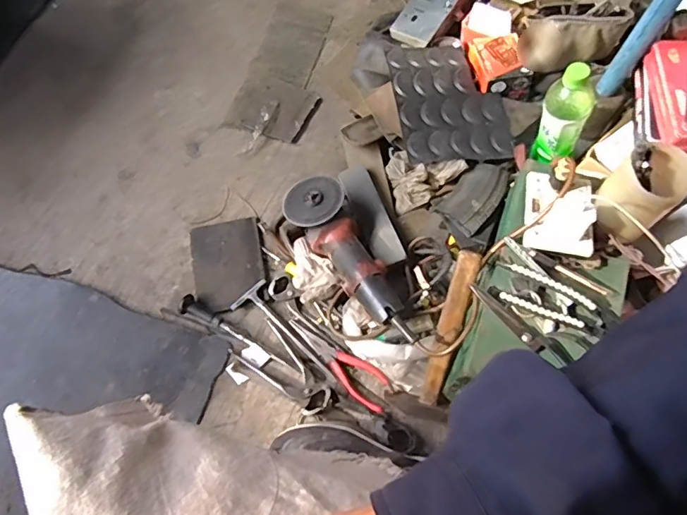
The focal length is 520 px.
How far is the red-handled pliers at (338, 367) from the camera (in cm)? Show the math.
Edges: (290, 320), (384, 413)
Real size across the line of sight ~ 19.5 cm
Apparent size = sqrt((384 - 290)**2 + (413 - 320)**2) = 132 px
Distance from the camera = focal length * real size / apparent size = 520 * 19.5 / 132 = 76.8 cm
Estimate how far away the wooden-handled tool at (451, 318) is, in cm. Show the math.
Edges: (472, 251), (427, 404)
Real size across the line of sight ~ 21.4 cm
Apparent size = sqrt((472 - 427)**2 + (404 - 251)**2) = 159 px
Distance from the camera = focal length * real size / apparent size = 520 * 21.4 / 159 = 70.0 cm
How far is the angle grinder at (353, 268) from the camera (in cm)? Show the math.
Edges: (324, 175), (412, 344)
Real size across the line of sight ~ 27.7 cm
Apparent size = sqrt((412 - 324)**2 + (344 - 175)**2) = 191 px
Distance from the camera = focal length * real size / apparent size = 520 * 27.7 / 191 = 75.4 cm
